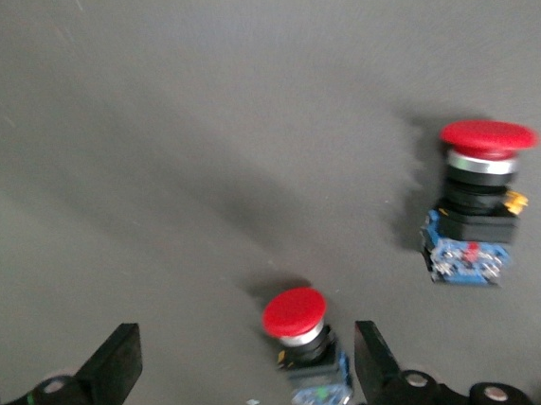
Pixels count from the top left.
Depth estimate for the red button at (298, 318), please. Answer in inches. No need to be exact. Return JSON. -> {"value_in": 8}
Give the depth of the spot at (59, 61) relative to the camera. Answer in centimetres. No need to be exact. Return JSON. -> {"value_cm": 21}
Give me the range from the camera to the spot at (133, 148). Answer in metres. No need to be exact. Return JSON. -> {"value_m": 0.22}
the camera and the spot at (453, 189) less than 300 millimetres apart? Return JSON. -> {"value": true}
